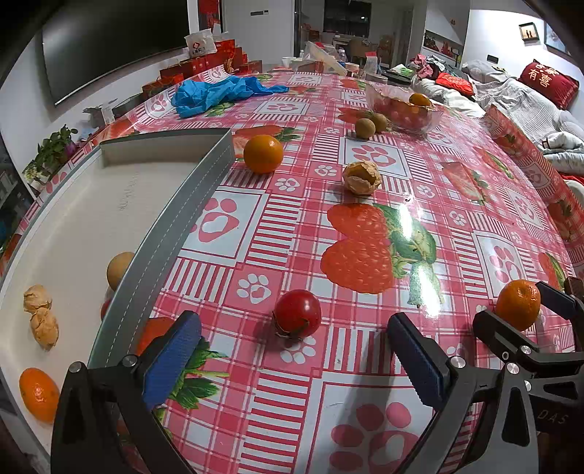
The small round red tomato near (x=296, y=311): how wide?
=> Roughly 2 cm.
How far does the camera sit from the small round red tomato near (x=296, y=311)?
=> Somewhere near 10 cm.
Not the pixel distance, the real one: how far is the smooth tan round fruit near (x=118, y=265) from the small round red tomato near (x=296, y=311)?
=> Roughly 10 cm in a straight line.
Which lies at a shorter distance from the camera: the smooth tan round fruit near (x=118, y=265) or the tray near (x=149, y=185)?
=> The closer one is the smooth tan round fruit.
